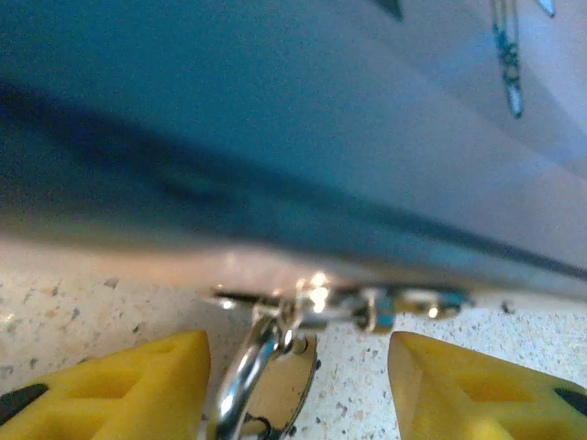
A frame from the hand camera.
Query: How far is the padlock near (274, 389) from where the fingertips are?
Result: Right now, the padlock near (274, 389) is 2.4 cm from the gripper tips.
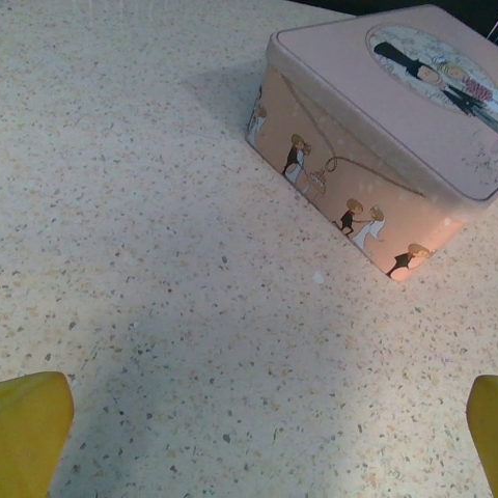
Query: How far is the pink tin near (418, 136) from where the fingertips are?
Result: Right now, the pink tin near (418, 136) is 20.5 cm from the gripper tips.
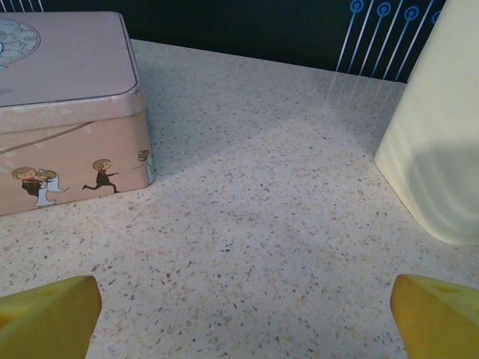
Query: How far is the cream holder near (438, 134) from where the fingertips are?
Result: Right now, the cream holder near (438, 134) is 20.0 cm from the gripper tips.
